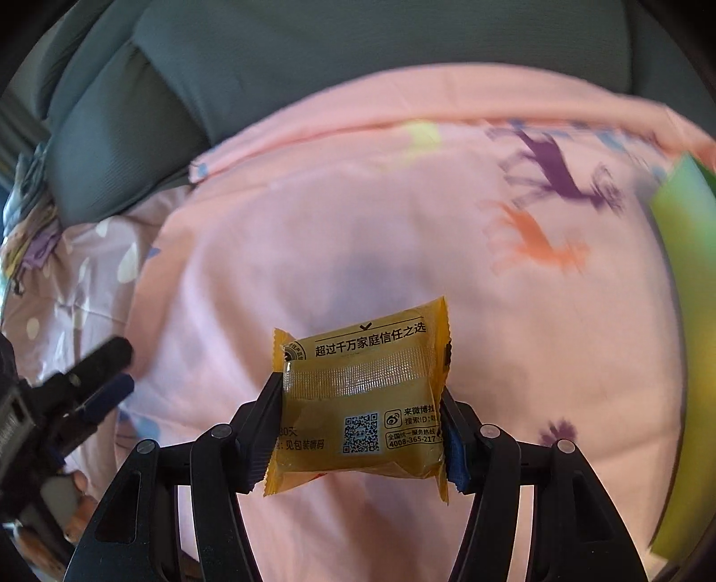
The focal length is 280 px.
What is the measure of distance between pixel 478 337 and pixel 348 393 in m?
0.08

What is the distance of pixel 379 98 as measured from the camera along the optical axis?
21.7 cm

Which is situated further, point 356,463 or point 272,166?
point 272,166

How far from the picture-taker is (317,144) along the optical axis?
0.26 metres

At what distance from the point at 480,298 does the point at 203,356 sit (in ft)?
0.67

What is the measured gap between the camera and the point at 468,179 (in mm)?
181

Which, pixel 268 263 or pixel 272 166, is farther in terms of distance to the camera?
pixel 272 166

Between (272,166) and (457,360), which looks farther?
(272,166)

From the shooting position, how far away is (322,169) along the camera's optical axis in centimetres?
23.5

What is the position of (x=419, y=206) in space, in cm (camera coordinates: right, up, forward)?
(4.5, 7.2, 18.5)

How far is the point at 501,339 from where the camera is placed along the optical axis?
0.14 metres

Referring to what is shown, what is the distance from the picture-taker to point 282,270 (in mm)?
202

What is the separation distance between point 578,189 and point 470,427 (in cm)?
20.1

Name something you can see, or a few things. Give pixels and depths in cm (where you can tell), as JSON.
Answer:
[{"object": "green box", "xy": [685, 314]}, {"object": "pink blanket", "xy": [358, 233], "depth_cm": 19.3}, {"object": "yellow snack packet", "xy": [363, 403], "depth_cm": 9.4}]

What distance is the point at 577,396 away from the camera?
0.11 m

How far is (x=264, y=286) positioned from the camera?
202mm

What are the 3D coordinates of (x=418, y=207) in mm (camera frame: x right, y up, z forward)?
(45, 71, 185)

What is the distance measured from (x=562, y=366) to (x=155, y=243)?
393 mm
